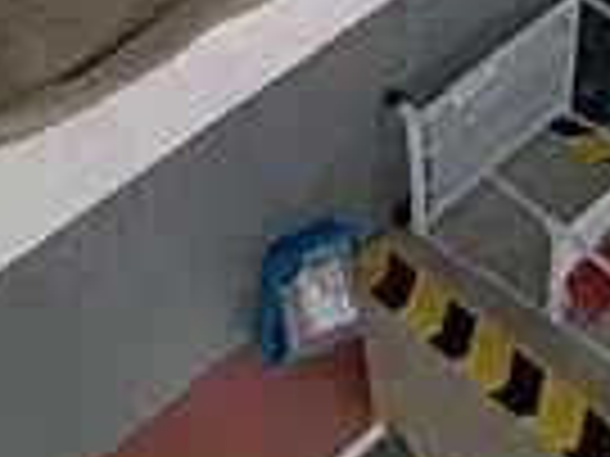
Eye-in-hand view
Please tell me the depth of the surface at (x=255, y=386) as seen from the camera. Give it in metres.
2.42

Depth reading at the surface at (x=214, y=187)? Give it in metres.
1.87

Find the distance between the surface at (x=291, y=323) and the camera. Give it in metres.
2.14

Camera-to-surface at (x=526, y=418) range? Give it in metres.
2.11

Estimate how far from the lens the surface at (x=377, y=165) is. Give it in metres.
2.22

How far does the camera sit from the surface at (x=300, y=337)? Give it in metres.
2.16

